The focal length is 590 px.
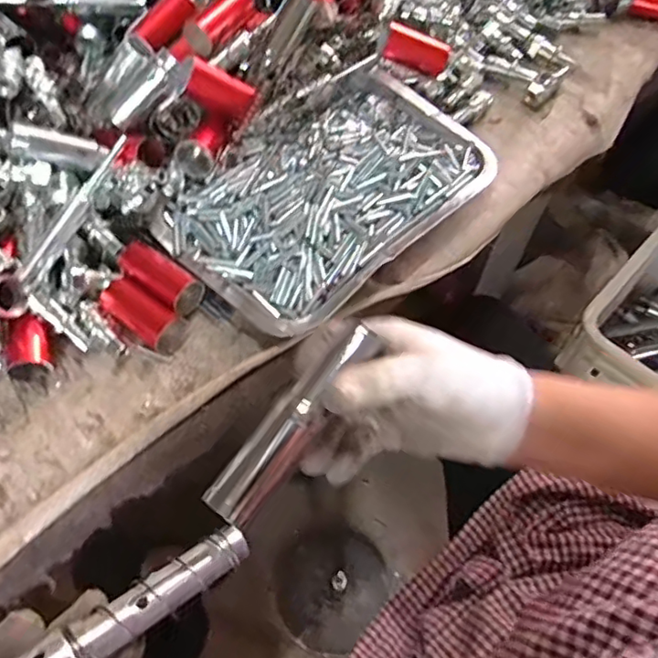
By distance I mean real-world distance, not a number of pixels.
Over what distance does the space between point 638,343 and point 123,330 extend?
0.96 m

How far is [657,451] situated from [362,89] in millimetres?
395

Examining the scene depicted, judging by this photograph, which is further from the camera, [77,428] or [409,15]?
[409,15]

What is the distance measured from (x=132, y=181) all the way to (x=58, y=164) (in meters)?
0.06

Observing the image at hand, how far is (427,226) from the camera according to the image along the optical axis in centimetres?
45.9

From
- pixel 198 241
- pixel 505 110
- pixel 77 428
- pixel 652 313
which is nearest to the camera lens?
pixel 77 428

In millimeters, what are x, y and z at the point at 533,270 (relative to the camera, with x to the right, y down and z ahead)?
(344, -99, 985)

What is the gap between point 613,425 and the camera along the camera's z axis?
338mm

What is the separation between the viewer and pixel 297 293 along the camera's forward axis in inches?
16.94

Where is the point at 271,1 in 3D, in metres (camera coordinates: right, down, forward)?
(-0.051, -0.295, 0.527)

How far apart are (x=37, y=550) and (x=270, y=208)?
28.2cm

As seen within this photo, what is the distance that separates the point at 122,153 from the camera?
471 millimetres

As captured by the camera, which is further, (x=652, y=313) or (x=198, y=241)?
(x=652, y=313)

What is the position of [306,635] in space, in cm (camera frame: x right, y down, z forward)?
(-3.2, 44.3, 84.7)

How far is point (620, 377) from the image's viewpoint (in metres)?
0.76

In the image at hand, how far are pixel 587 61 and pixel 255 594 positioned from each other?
31.95 inches

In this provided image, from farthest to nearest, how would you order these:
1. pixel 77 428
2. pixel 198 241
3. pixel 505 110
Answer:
pixel 505 110
pixel 198 241
pixel 77 428

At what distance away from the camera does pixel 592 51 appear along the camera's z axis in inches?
24.48

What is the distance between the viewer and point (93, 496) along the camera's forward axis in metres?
0.38

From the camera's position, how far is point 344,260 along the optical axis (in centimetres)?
44.1

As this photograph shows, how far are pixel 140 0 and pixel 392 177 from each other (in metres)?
0.27

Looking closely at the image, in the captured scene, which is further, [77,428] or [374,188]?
[374,188]

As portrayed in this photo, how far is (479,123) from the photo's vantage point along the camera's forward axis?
1.836 feet
